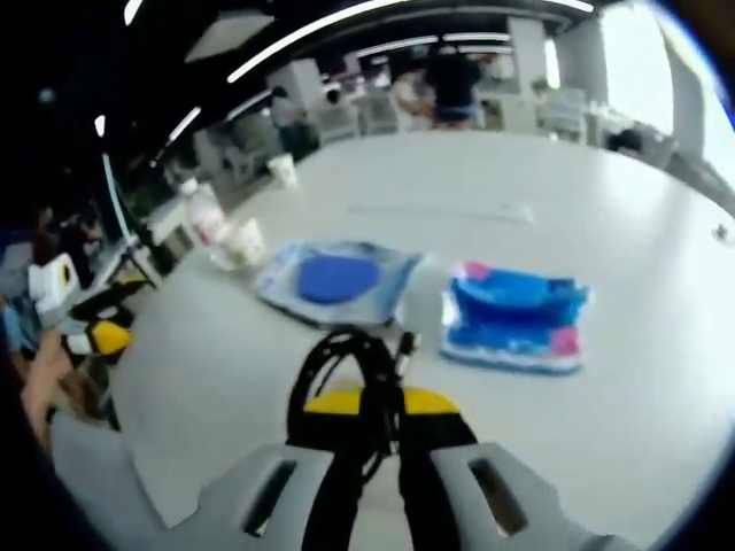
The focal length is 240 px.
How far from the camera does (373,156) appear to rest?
2.096 feet

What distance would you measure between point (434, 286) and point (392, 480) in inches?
7.48

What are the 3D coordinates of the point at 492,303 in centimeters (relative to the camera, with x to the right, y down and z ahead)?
(9.6, 2.0, 18.9)

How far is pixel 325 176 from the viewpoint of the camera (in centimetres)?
61.0

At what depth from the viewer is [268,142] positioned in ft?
10.741

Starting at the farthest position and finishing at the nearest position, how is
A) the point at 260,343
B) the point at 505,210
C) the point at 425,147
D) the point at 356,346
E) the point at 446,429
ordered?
1. the point at 425,147
2. the point at 505,210
3. the point at 260,343
4. the point at 356,346
5. the point at 446,429

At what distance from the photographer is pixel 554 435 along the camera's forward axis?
119 millimetres

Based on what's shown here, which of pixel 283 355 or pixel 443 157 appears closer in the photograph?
pixel 283 355

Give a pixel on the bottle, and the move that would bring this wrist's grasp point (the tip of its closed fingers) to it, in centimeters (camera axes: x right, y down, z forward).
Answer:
(207, 211), offset (-28.9, -16.6, 18.7)

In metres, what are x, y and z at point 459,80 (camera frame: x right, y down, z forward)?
(0.704, -1.716, 1.495)

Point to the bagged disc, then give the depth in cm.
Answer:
(339,280), 27.4 cm

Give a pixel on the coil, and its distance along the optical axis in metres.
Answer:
[345, 367], 0.208 metres

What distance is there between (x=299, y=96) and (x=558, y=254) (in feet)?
15.657

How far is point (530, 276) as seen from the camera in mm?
225

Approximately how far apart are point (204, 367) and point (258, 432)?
12.9cm

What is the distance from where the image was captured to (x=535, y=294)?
0.205 m

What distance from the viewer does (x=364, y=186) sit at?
48.6 centimetres

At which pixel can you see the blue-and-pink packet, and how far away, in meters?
(513,315), 0.184 meters

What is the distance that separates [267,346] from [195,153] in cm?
539.0

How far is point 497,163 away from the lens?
0.456 m

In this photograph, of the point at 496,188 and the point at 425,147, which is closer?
the point at 496,188
